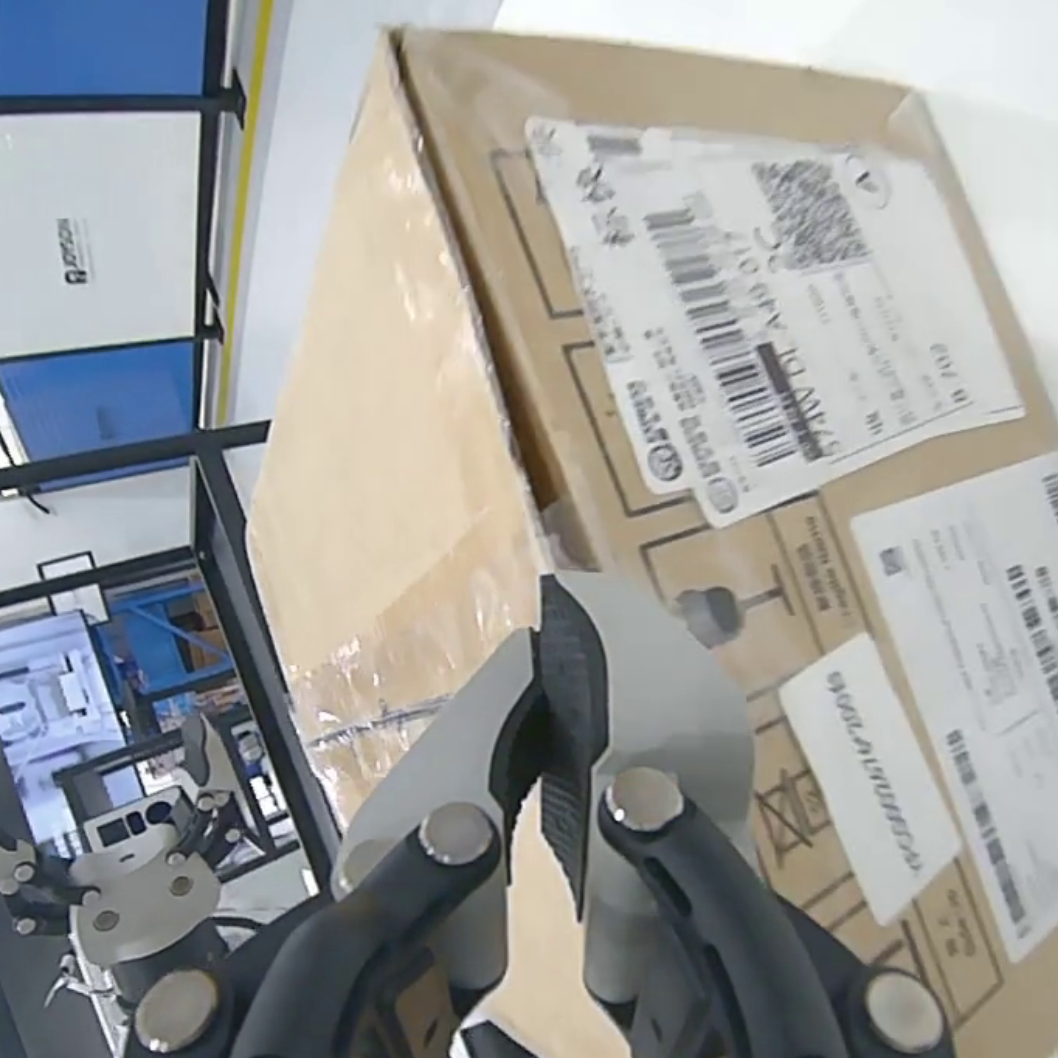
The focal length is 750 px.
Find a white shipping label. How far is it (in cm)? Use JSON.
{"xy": [849, 719], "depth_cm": 15.1}
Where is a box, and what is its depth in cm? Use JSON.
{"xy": [753, 258], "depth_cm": 16.0}
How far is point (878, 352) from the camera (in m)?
0.175
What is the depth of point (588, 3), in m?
0.297
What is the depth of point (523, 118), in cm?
13.8
